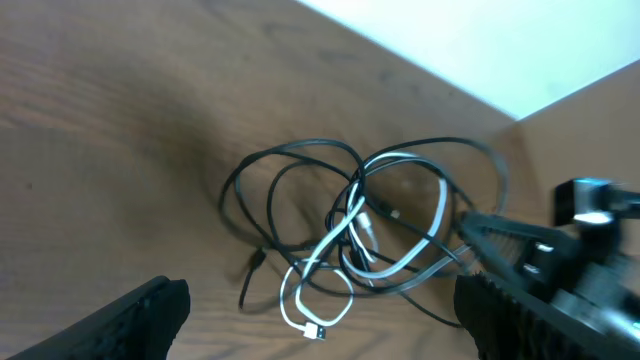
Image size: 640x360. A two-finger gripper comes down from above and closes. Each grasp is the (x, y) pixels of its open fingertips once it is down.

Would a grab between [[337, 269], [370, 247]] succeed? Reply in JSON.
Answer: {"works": true}

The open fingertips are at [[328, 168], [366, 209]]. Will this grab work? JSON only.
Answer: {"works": true}

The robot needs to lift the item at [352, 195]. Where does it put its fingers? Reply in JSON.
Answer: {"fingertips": [[366, 299], [371, 254]]}

